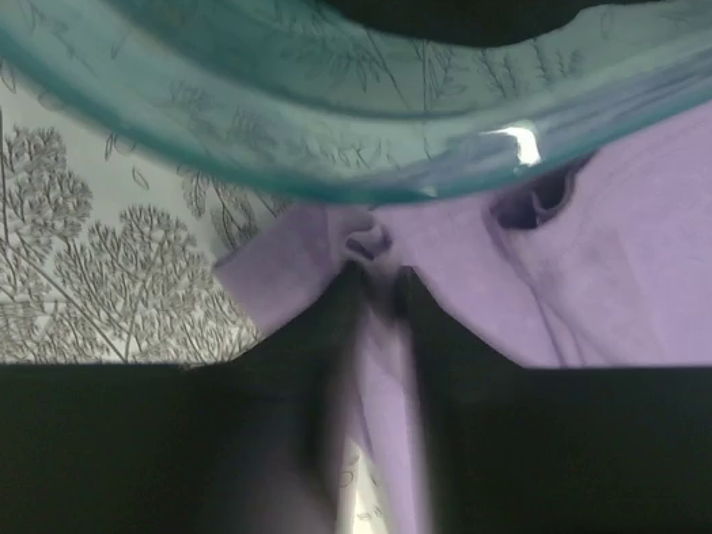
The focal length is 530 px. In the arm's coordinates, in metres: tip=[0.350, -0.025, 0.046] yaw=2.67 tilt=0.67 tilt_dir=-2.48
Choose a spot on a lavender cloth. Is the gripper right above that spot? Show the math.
Lavender cloth: pixel (670, 261)
Spot straight below the gripper: (351, 243)
Error right in the image: about 0.135 m
Error up in the image: about -0.021 m
Image right, in the arm's axes = (cos(yaw), sin(yaw)) = (cos(2.67), sin(2.67)) = (-0.891, 0.454)
Image up, in the arm's axes = (-sin(yaw), cos(yaw)) = (-0.454, -0.891)
Move = error right * image right + error up * image up = 0.135 * (-0.891, 0.454) + (-0.021) * (-0.454, -0.891) = (-0.111, 0.080) m
Goal = tip + move = (0.350, -0.025) + (-0.111, 0.080) = (0.239, 0.055) m
Length of the move = sqrt((-0.111)^2 + 0.080^2) = 0.137 m
Lined up (within 0.02 m)? 0.137 >= 0.02, so no
